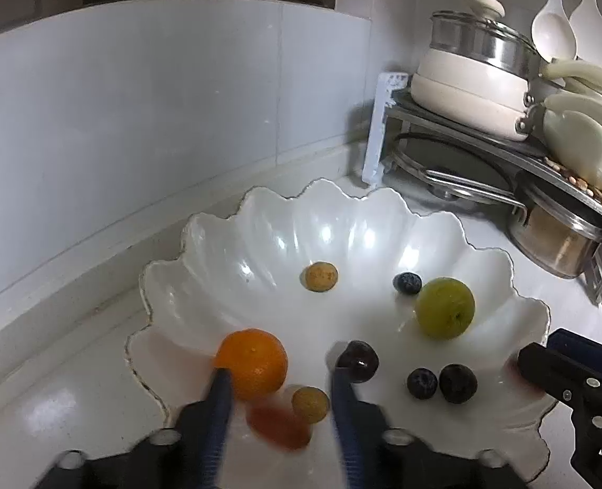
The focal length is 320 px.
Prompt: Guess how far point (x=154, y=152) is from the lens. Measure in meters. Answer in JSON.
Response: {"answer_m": 0.248}

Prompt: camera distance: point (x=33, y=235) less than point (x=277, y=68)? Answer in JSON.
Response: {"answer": true}

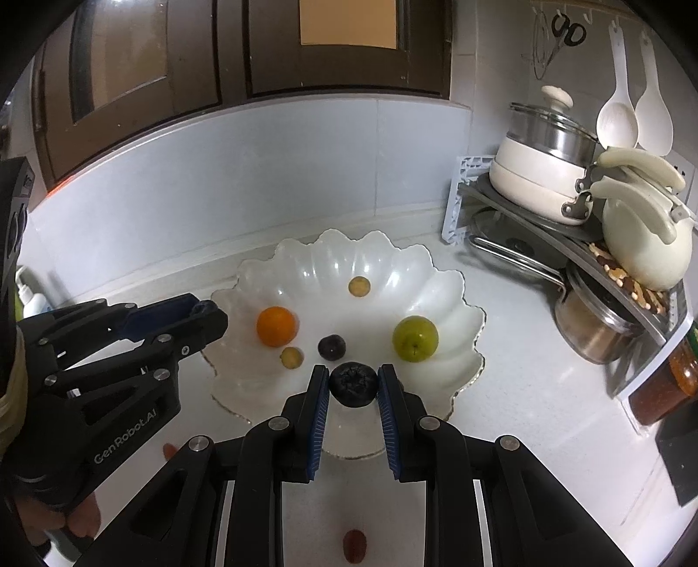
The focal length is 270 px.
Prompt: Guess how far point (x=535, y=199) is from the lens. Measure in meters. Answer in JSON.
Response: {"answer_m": 0.269}

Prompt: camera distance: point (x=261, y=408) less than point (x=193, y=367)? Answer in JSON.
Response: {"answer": true}

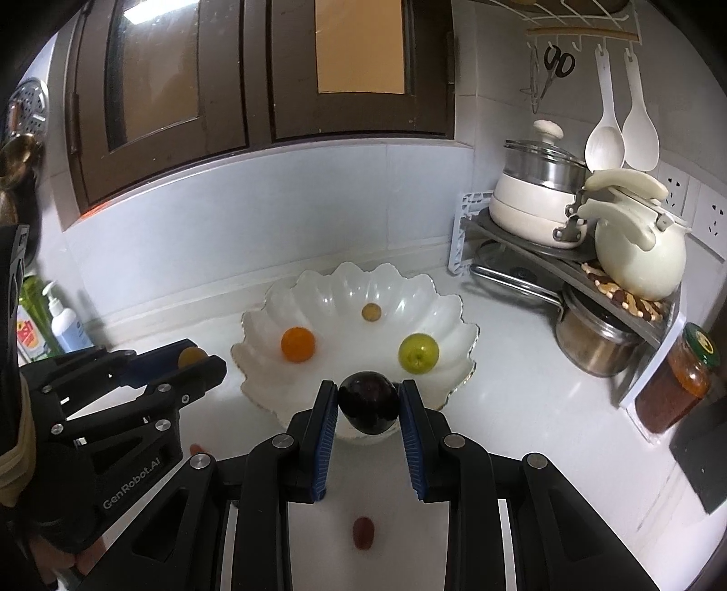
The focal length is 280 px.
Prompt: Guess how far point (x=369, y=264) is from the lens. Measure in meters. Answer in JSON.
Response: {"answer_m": 0.499}

